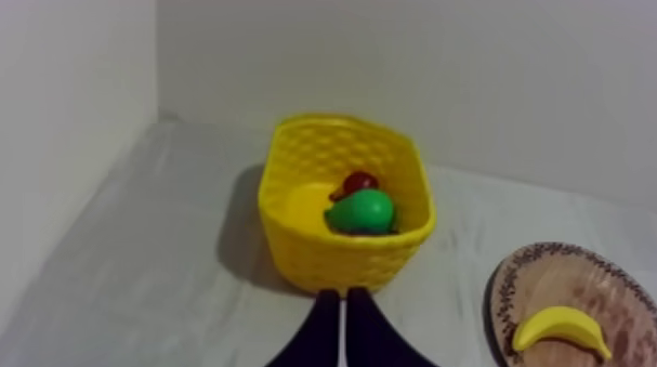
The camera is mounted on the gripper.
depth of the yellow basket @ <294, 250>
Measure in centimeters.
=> roughly 39.7 centimetres
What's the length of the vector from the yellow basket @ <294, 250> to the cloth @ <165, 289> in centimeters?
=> roughly 16.3 centimetres
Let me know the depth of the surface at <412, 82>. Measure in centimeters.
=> roughly 64.0 centimetres
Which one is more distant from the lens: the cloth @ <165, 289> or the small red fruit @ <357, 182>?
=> the small red fruit
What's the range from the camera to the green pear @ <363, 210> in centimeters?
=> roughly 49.5 centimetres
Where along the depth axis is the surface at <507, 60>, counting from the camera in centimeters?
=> roughly 59.9 centimetres
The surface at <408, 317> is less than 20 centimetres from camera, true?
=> no
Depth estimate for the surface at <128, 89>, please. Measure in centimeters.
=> roughly 58.6 centimetres
